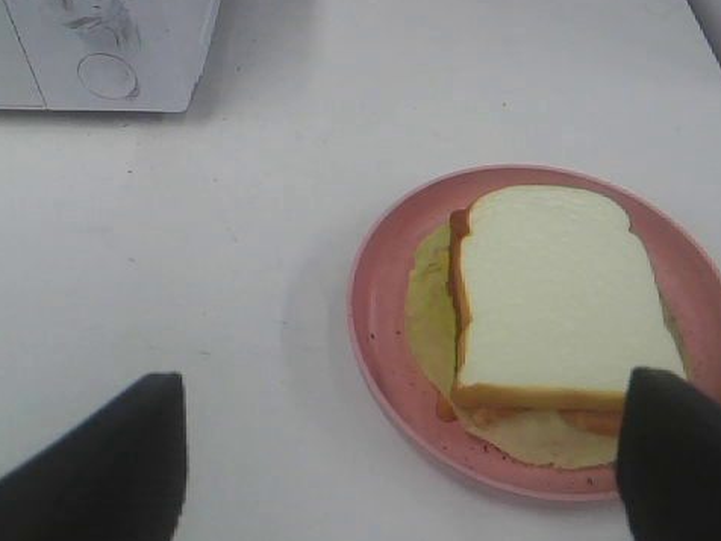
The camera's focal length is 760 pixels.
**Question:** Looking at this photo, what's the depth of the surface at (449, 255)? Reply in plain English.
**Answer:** 41.1 centimetres from the camera.

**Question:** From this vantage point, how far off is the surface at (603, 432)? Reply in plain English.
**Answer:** Its depth is about 37.3 centimetres.

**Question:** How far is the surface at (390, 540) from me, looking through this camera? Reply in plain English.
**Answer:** 35.3 centimetres.

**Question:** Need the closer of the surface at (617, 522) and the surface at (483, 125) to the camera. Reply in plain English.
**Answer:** The surface at (617, 522).

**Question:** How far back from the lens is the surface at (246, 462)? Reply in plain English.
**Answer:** Maybe 37.7 centimetres.

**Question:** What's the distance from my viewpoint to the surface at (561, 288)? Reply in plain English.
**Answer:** Around 38.4 centimetres.

